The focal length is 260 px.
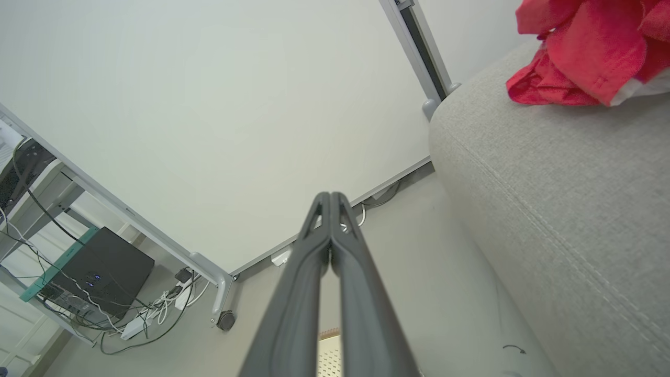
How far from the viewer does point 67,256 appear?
1.362 meters

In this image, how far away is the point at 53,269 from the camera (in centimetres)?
129.8

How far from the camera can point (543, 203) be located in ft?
0.701

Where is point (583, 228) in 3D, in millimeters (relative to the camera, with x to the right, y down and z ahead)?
(186, 30, 180)

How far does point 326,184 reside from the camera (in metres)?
0.825

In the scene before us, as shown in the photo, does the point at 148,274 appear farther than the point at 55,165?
Yes

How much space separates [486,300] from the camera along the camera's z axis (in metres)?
0.493

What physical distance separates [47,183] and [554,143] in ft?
4.505

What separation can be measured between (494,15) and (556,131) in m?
0.546

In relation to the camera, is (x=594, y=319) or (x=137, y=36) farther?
(x=137, y=36)

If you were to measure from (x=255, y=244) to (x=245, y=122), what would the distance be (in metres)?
0.459

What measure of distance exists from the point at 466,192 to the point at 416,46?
0.476 m

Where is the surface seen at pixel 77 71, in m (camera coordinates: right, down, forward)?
(-0.643, -0.293, 0.612)

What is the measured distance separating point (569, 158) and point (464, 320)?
1.326 feet

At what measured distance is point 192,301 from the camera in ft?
3.916

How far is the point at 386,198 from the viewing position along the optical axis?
89.1cm

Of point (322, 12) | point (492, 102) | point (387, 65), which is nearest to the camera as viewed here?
point (492, 102)

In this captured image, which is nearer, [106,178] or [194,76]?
[194,76]

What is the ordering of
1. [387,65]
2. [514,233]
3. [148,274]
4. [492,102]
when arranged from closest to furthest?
[514,233] < [492,102] < [387,65] < [148,274]

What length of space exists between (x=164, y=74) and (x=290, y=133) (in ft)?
1.136

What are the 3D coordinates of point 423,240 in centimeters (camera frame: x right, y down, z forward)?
(24.4, 14.4, 68.5)

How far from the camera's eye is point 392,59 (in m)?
0.645

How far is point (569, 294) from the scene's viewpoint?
0.181m
